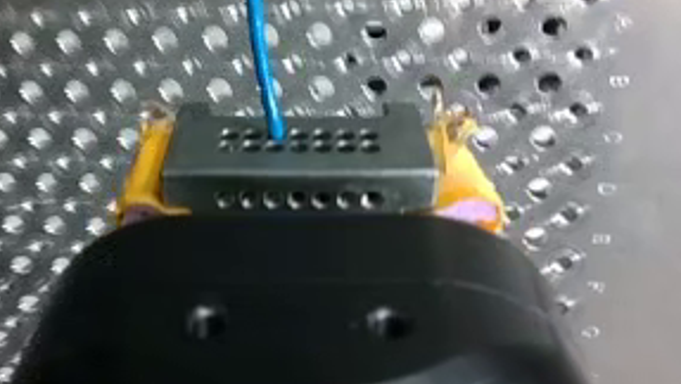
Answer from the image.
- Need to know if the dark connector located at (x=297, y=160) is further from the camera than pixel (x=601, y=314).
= nope
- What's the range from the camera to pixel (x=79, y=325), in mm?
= 73
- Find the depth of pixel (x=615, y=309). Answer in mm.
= 286
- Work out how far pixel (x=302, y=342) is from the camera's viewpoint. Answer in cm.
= 7.1
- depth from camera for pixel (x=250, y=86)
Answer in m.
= 0.271
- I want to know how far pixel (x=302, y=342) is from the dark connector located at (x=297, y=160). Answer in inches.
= 1.9
